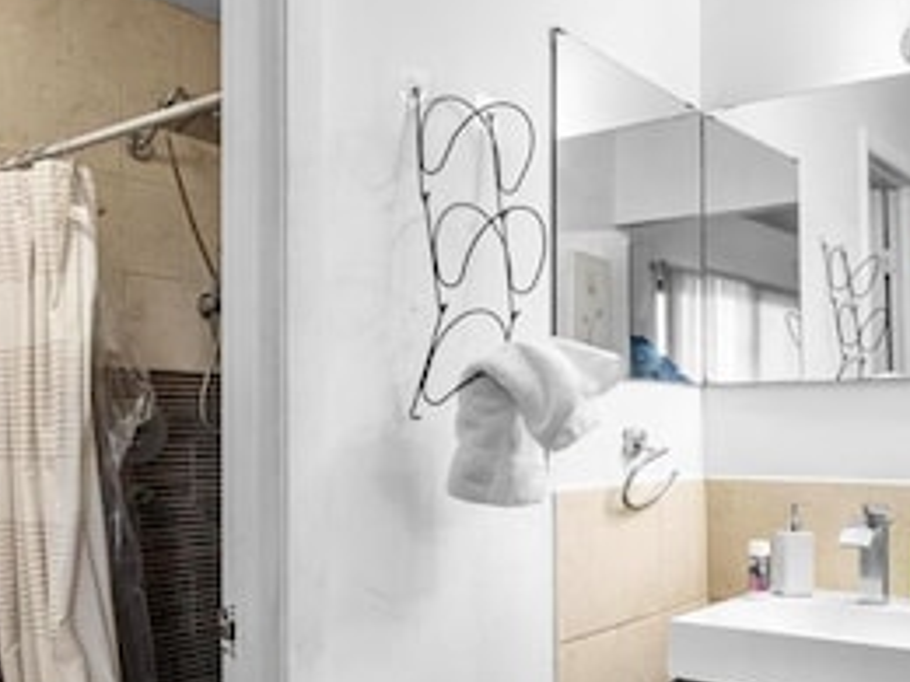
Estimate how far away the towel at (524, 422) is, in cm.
152.9
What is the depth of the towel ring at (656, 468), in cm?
209.9
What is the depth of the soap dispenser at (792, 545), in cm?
215.6
